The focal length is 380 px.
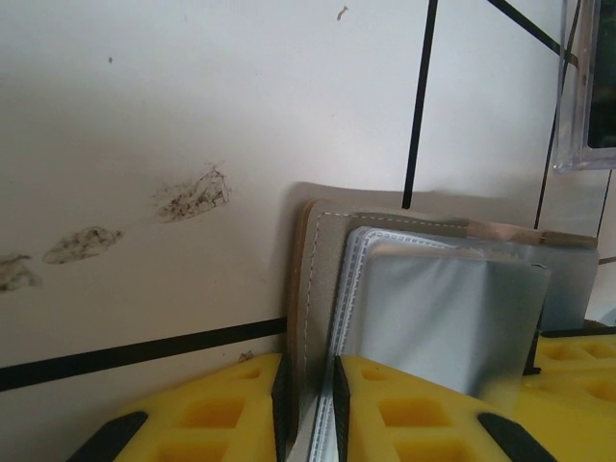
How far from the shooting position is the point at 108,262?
2.57 inches

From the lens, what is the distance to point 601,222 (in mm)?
239

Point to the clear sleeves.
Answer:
(443,309)

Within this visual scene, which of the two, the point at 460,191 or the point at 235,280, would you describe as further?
the point at 460,191

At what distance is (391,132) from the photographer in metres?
0.104

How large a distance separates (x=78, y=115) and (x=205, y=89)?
0.022 meters

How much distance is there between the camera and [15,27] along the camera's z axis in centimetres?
5.3

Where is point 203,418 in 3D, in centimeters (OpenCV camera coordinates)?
(-1.9, 3.5, 7.1)

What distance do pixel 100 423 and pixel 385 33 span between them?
107 millimetres

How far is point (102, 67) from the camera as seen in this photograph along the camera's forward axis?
0.196ft

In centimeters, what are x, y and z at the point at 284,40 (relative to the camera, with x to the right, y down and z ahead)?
(-0.5, -4.0, 7.9)

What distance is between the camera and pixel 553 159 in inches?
6.96

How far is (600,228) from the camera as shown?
0.240 m

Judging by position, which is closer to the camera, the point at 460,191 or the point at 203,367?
the point at 203,367

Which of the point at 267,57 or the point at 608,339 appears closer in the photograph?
the point at 267,57

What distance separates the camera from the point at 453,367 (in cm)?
13.0

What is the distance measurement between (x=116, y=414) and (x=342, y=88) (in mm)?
82

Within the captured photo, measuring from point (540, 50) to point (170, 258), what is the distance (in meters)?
0.161
